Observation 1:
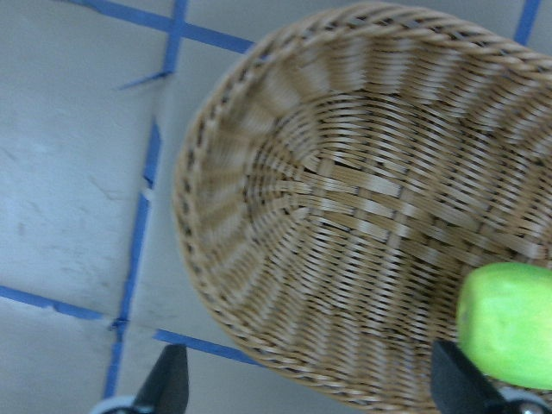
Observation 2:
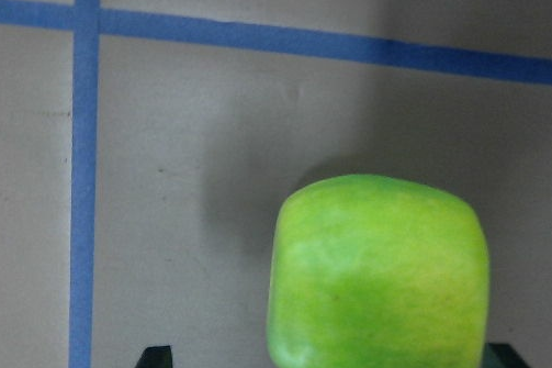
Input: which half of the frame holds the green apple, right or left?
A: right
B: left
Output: A
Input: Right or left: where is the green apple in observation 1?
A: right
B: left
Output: A
